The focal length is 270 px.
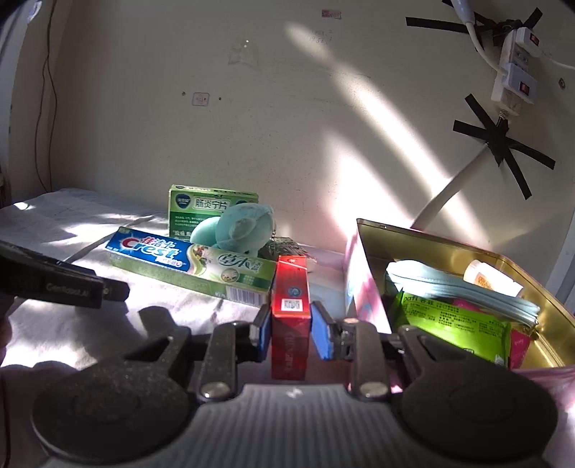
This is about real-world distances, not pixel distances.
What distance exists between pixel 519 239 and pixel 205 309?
1.686 ft

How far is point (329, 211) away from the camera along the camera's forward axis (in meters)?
0.419

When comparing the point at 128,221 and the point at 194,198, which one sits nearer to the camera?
the point at 194,198

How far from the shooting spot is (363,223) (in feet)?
1.296

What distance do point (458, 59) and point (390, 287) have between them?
36.6 centimetres

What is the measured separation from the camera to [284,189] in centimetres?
42.0

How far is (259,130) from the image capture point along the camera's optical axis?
390mm

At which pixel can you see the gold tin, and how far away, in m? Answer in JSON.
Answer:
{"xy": [463, 248], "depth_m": 0.385}

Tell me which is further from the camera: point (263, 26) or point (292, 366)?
point (263, 26)

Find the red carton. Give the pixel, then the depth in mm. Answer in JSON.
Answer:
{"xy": [290, 317], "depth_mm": 126}

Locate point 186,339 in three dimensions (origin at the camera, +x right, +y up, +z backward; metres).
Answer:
(-0.036, -0.031, -0.081)

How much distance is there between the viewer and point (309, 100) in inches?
14.08

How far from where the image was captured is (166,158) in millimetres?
437

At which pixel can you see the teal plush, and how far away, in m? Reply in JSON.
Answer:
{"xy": [239, 227], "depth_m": 0.261}

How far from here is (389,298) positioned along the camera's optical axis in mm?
287

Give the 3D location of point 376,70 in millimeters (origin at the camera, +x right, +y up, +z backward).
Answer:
(121, 263, -319)

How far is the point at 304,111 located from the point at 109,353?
0.387 m

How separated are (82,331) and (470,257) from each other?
532 mm

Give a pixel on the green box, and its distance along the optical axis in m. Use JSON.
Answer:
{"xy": [201, 209], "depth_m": 0.341}

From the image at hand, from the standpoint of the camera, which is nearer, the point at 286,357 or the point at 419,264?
the point at 286,357

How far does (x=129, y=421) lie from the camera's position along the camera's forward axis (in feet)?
0.129
